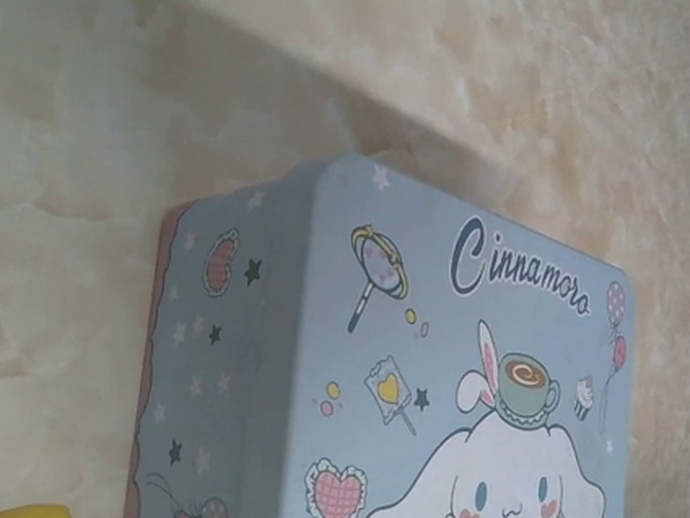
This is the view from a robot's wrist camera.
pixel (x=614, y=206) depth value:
41.9 centimetres
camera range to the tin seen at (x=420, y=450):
16.0 centimetres
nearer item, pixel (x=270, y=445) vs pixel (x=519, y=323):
Pixel (x=270, y=445)
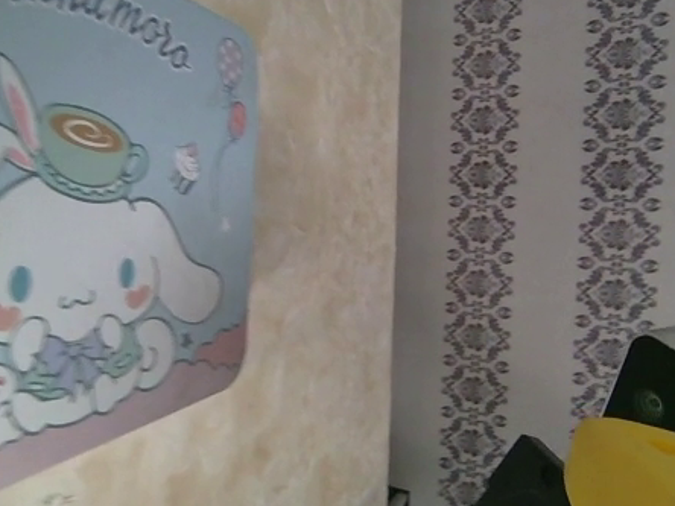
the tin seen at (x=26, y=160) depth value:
12.7 centimetres
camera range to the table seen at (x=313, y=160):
43.9 centimetres
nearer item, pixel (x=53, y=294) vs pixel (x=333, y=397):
Pixel (x=53, y=294)
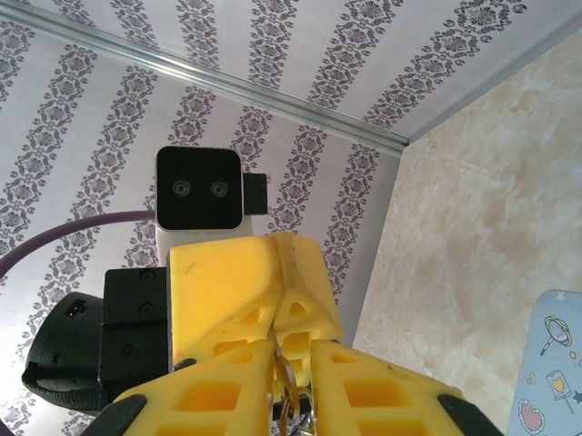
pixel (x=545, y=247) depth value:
33.5 centimetres
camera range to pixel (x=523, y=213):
37.6 centimetres
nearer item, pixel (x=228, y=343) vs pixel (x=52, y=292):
Pixel (x=228, y=343)
